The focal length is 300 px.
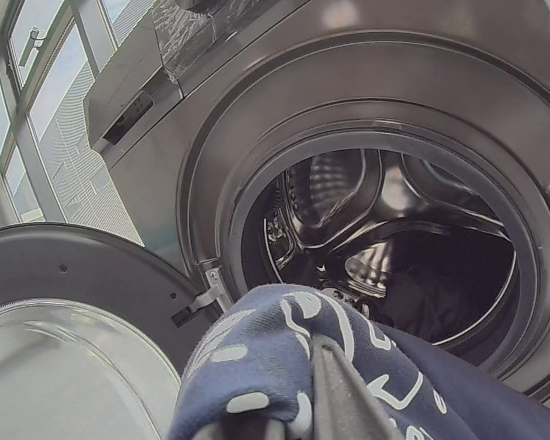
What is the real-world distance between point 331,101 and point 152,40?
8.22 inches

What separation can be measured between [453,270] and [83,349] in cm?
48.2

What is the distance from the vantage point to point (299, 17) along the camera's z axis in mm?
204

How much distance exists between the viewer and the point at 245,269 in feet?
1.181

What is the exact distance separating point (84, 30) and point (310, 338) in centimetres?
180.1

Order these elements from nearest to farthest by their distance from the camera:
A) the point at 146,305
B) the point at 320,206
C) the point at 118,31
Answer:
the point at 146,305, the point at 320,206, the point at 118,31

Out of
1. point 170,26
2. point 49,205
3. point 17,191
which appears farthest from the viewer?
point 17,191

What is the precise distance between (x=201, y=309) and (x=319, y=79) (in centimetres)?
29.2

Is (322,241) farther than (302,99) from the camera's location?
Yes

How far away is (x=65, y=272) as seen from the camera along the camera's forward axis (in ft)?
0.994

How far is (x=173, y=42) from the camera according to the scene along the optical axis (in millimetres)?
262

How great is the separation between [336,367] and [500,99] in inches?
8.04

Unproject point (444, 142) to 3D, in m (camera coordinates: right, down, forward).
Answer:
(0.124, -0.054, 0.198)

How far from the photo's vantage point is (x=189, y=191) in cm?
34.9

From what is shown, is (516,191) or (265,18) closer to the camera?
(516,191)

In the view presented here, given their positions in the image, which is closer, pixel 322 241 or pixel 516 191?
pixel 516 191

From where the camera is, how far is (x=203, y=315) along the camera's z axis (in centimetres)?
36.6

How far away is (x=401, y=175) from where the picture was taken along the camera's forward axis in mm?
491

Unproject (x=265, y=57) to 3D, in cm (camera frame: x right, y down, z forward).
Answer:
(-1.0, -13.7, 23.4)

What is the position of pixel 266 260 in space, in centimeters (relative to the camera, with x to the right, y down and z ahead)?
(-1.1, 5.5, 41.2)

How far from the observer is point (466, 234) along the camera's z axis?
474mm

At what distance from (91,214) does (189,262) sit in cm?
199.9

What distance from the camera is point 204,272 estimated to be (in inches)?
15.68
